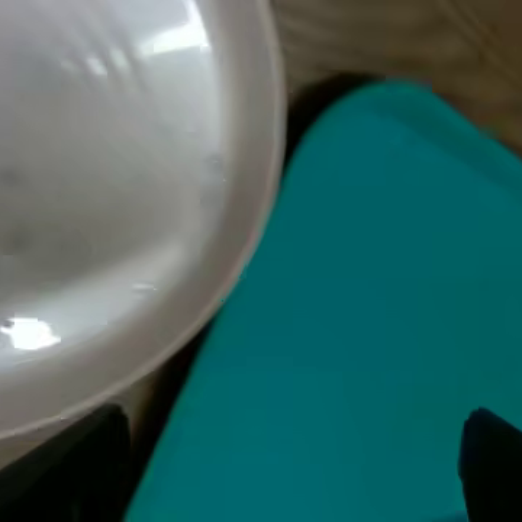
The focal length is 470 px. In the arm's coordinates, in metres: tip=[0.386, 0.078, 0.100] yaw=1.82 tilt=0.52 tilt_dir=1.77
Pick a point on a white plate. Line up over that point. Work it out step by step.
White plate: pixel (19, 218)
Where the gripper would land: (156, 241)
Offset right in the image ≈ -0.042 m
Offset up in the image ≈ 0.015 m
Image right, in the arm's axes = (cos(yaw), sin(yaw)) = (cos(1.82), sin(1.82)) = (-0.247, 0.969)
Image up, in the arm's axes = (-sin(yaw), cos(yaw)) = (-0.969, -0.247)
Move = offset right · image right + offset up · image up = -0.042 · (-0.247, 0.969) + 0.015 · (-0.969, -0.247) = (-0.004, -0.044) m
New position = tip + move = (0.386, 0.078) + (-0.004, -0.044) = (0.382, 0.034) m
Distance to move = √((-0.004)² + (-0.044)²) = 0.044 m
Already lined up (within 0.02 m)? 0.044 ≥ 0.02, so no
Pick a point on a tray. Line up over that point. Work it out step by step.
Tray: pixel (411, 290)
Where the gripper would land: (156, 241)
Offset right in the image ≈ 0.138 m
Offset up in the image ≈ -0.064 m
Image right, in the arm's axes = (cos(yaw), sin(yaw)) = (cos(1.82), sin(1.82)) = (-0.247, 0.969)
Image up, in the arm's axes = (-sin(yaw), cos(yaw)) = (-0.969, -0.247)
Move = offset right · image right + offset up · image up = 0.138 · (-0.247, 0.969) + (-0.064) · (-0.969, -0.247) = (0.028, 0.150) m
New position = tip + move = (0.386, 0.078) + (0.028, 0.150) = (0.414, 0.228) m
Distance to move = √(0.028² + 0.150²) = 0.153 m
Already lined up (within 0.02 m)? 0.153 ≥ 0.02, so no
